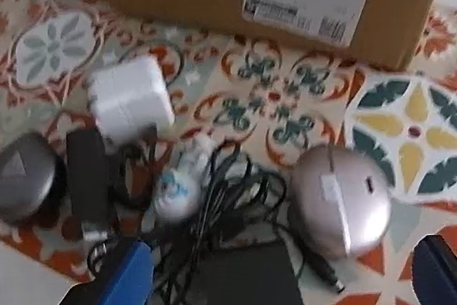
[INFO] camera range to the silver mouse at (340, 200): 0.20 m.
[INFO] the silver mouse at (340, 200) width estimate: 0.05 m.
